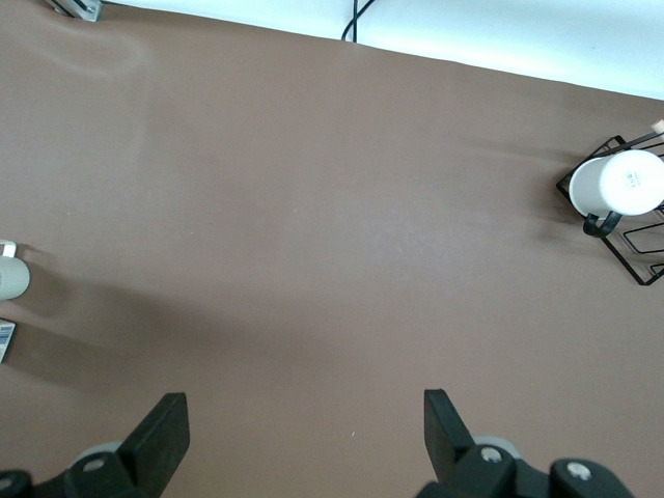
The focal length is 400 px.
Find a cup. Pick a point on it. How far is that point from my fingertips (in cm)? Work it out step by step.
Where the fingertips would meet: pixel (308, 396), depth ≈ 16.4 cm
Cup: pixel (15, 274), depth ≈ 67.2 cm
Ahead = object depth - fingertip depth = 67.2 - 16.4 = 50.8 cm
Right of the fingertips ≈ -52.9 cm
Down from the fingertips ≈ -2.0 cm
Distance = sqrt(ahead^2 + right^2 + down^2) = sqrt(50.8^2 + (-52.9)^2 + (-2.0)^2) = 73.4 cm
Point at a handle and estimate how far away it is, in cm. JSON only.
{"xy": [591, 228], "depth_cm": 58.8}
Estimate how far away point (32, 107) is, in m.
0.720
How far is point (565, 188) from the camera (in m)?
0.666
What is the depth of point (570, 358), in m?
0.667
